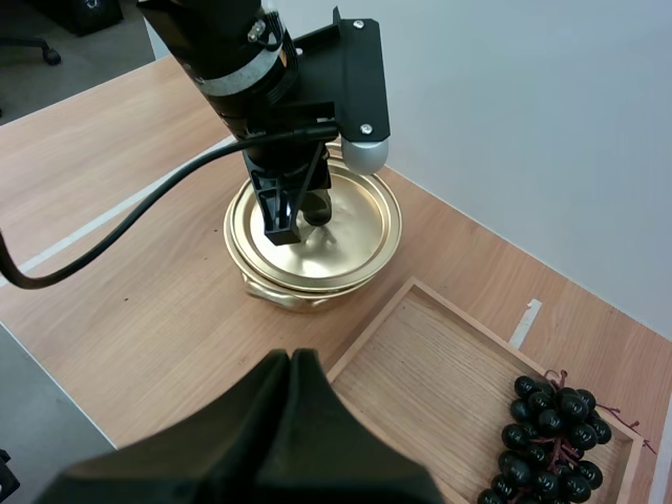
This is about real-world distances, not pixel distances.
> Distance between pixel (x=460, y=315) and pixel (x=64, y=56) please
87.1 in.
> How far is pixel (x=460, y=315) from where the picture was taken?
16.7 in.
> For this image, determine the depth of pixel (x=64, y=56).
72.8 in.
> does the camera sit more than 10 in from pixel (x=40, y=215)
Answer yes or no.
Yes.
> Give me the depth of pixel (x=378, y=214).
16.9 in.
